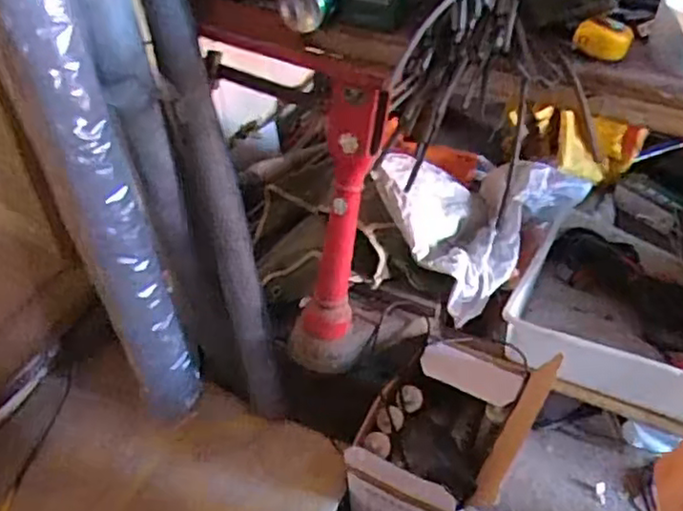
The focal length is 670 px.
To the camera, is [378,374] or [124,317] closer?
[124,317]

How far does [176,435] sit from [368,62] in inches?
28.01

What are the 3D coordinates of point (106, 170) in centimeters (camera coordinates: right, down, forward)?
(-33.7, -12.3, 96.3)

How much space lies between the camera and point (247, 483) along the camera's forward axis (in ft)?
3.699

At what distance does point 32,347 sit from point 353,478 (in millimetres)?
598

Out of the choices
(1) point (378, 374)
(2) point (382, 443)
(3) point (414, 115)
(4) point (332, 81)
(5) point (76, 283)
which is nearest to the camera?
(3) point (414, 115)

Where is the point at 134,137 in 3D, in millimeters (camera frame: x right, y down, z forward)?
(-301, -171, 975)

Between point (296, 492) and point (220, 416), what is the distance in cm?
19.8

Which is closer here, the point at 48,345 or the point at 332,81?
the point at 332,81

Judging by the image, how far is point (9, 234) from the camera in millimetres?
1370

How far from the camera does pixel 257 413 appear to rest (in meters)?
1.210

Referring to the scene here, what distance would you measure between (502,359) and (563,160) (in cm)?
70.1

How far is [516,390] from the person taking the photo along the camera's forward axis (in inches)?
44.76

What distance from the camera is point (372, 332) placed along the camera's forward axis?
3.828ft

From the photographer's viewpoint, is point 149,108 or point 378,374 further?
point 378,374

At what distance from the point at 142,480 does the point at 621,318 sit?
0.996 metres

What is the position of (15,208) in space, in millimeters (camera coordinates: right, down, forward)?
(-624, -90, 1285)

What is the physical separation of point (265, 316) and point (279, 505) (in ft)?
1.044

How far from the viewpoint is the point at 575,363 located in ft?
3.824

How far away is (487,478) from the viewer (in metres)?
1.039

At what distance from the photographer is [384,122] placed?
36.69 inches

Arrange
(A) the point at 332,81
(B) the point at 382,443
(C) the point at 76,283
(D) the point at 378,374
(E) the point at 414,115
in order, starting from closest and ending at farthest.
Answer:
1. (E) the point at 414,115
2. (A) the point at 332,81
3. (B) the point at 382,443
4. (C) the point at 76,283
5. (D) the point at 378,374

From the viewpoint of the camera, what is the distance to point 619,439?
4.297ft
